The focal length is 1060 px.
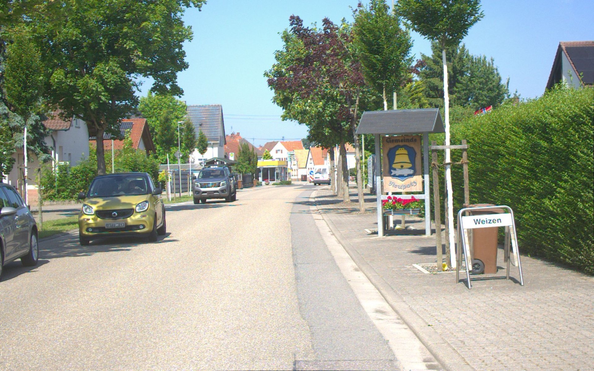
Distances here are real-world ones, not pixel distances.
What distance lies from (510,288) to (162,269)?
19.0 feet

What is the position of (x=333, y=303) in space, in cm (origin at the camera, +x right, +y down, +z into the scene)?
(45, 139, 1214)

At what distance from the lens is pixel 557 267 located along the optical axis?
14.9 metres

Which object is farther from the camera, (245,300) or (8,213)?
(8,213)

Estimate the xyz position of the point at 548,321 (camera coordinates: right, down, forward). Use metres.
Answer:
(2.44, 1.33, 10.19)

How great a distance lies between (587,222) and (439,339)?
5183 millimetres

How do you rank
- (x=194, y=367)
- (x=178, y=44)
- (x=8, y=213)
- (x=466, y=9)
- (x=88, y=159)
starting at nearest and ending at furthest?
(x=194, y=367), (x=466, y=9), (x=8, y=213), (x=178, y=44), (x=88, y=159)

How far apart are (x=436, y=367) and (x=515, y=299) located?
12.4 feet

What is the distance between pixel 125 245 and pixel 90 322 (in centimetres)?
1152

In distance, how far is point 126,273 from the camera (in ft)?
52.0

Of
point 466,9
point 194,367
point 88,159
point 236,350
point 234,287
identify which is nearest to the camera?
point 194,367

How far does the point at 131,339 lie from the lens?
9.60 meters

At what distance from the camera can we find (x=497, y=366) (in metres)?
7.95

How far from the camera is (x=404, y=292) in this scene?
12880 mm

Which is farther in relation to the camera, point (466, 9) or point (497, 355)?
point (466, 9)

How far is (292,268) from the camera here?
16.3 meters

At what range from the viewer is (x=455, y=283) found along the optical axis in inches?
535

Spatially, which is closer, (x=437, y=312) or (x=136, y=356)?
(x=136, y=356)

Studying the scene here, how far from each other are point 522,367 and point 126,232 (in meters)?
15.6

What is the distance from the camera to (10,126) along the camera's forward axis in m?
43.3

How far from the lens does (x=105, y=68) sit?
3846 centimetres

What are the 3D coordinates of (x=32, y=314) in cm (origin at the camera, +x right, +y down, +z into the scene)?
(-287, 144, 1157)

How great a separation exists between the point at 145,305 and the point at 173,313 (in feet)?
2.26
